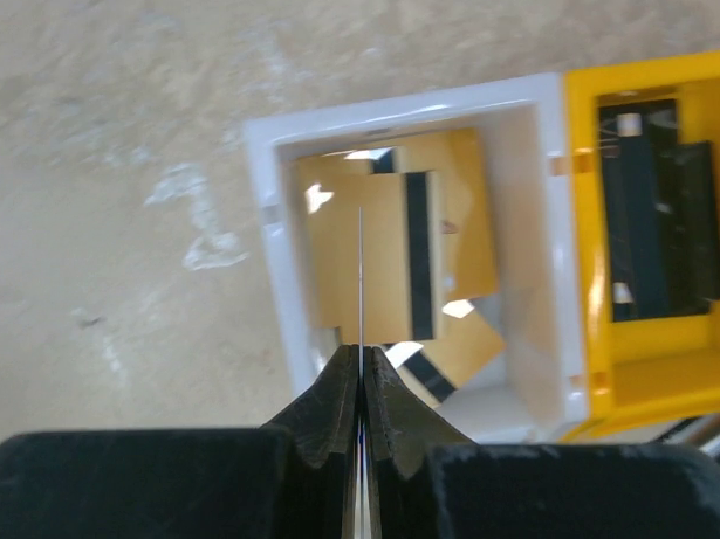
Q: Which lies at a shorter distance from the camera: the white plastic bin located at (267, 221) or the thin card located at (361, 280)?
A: the white plastic bin
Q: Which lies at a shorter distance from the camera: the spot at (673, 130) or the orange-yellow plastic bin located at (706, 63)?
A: the orange-yellow plastic bin located at (706, 63)
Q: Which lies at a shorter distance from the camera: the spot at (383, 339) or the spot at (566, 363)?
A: the spot at (566, 363)
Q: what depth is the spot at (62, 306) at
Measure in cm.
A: about 27.0 centimeters
